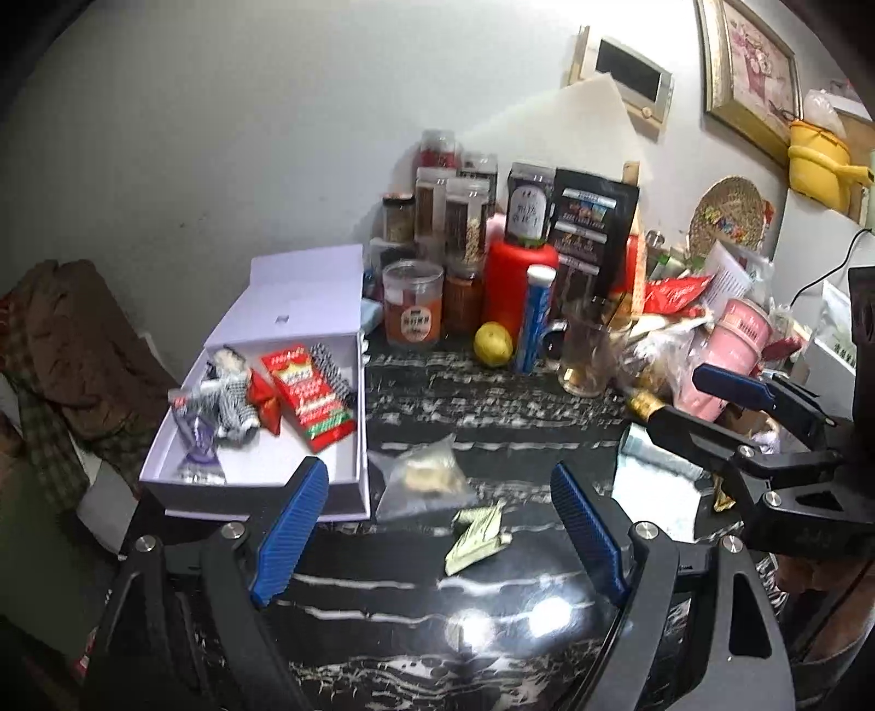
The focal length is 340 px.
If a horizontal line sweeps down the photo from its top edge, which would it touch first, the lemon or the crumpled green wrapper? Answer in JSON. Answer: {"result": "the lemon"}
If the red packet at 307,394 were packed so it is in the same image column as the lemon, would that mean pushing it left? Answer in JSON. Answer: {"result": "no"}
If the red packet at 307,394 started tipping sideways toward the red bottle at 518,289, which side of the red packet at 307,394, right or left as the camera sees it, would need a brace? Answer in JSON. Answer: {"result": "right"}
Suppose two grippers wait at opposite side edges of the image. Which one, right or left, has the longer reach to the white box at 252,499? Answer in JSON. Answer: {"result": "right"}
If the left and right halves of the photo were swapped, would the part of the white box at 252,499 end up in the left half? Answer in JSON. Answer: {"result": "no"}
